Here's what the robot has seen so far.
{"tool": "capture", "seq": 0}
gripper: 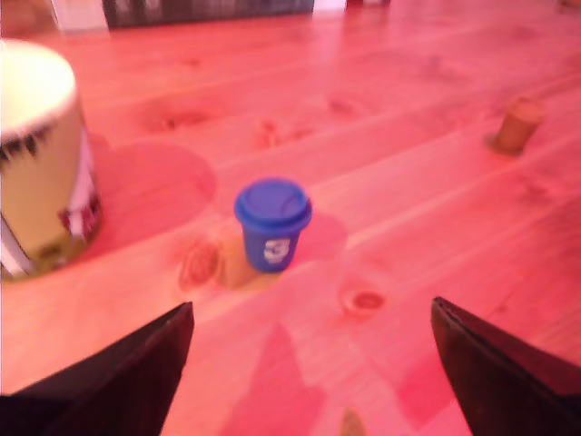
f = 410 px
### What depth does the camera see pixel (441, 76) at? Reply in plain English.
I'd estimate 39.0 cm.

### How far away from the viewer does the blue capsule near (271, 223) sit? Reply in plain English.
I'd estimate 17.8 cm.

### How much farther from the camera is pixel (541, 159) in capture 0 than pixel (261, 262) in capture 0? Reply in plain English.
About 10.5 cm further away.

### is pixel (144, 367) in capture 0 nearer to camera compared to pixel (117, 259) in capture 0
Yes

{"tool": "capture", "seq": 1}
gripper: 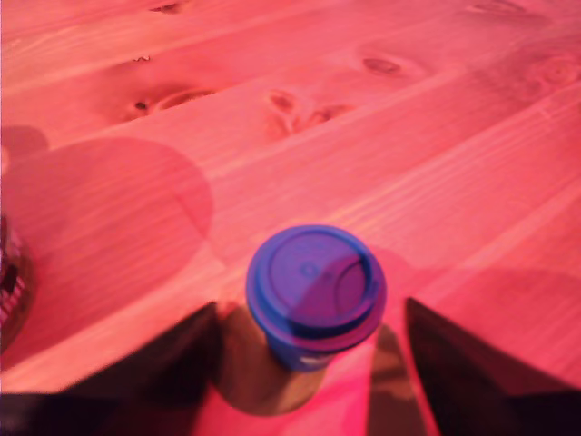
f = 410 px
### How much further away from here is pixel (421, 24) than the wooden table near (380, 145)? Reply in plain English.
Looks like 7.5 cm.

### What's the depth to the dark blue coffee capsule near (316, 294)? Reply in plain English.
I'd estimate 10.0 cm.

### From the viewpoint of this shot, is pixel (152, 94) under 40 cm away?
Yes

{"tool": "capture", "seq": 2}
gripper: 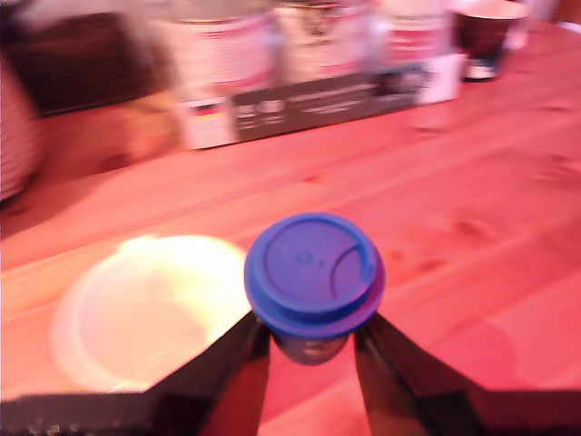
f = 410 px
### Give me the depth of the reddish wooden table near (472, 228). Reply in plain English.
It's roughly 32.7 cm from the lens.

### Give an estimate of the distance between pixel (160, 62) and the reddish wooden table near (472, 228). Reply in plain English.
Looks like 45.1 cm.

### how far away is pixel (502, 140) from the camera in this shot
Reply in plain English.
Pixel (502, 140) sits about 42.2 cm away.

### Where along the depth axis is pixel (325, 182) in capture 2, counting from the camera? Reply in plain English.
Roughly 37.4 cm from the viewpoint.

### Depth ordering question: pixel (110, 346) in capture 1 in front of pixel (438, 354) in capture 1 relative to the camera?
No

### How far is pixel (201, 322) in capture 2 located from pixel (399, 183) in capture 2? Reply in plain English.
Approximately 22.2 cm.

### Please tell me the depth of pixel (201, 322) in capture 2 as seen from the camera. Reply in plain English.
That's 23.7 cm.

